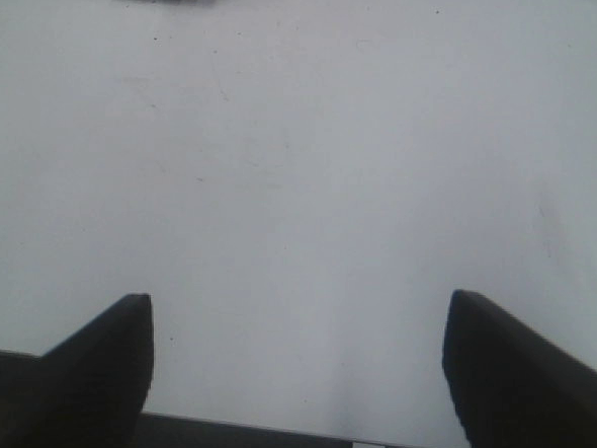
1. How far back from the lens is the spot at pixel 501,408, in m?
0.096 m
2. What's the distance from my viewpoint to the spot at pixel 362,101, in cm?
42.1 cm
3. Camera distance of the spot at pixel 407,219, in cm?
37.4 cm
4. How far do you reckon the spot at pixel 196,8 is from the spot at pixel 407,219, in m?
0.276 m
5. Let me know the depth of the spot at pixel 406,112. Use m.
0.418 m
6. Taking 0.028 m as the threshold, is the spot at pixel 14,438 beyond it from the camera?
yes
